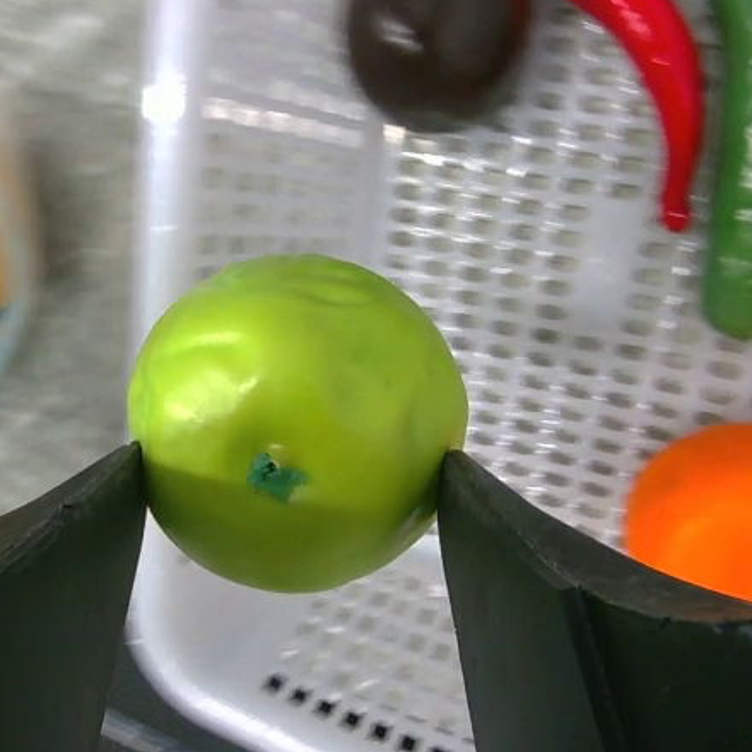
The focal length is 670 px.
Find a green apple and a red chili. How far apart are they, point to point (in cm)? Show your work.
Green apple: pixel (298, 405), depth: about 12.4 cm
Red chili: pixel (633, 7), depth: about 20.7 cm
Difference across the image: about 15.8 cm
Depth difference = 20.7 - 12.4 = 8.3 cm
Distance = sqrt(difference across the image^2 + depth difference^2) = sqrt(15.8^2 + 8.3^2) = 17.8 cm
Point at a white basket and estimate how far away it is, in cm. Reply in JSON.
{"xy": [518, 229], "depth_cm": 25.9}
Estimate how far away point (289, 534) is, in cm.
13.1
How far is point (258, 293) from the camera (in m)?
0.135
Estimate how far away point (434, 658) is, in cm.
25.8
